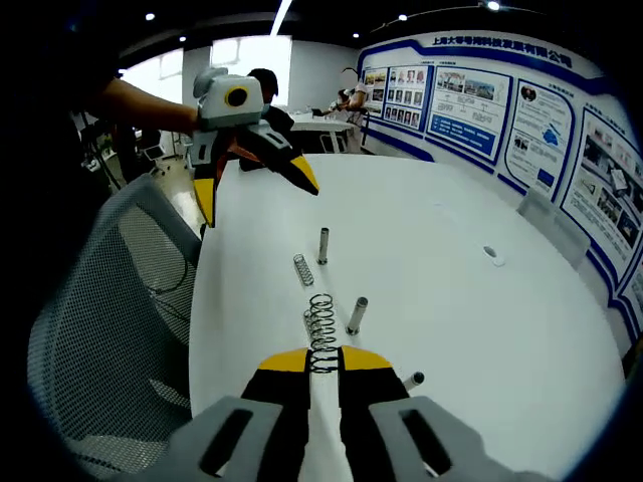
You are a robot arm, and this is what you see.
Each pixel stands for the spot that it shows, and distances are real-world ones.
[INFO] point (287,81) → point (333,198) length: 452.5 centimetres.
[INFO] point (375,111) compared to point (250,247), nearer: Point (250,247).
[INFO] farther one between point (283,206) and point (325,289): Point (283,206).
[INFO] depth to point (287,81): 339.5 centimetres.
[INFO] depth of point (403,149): 297.5 centimetres.
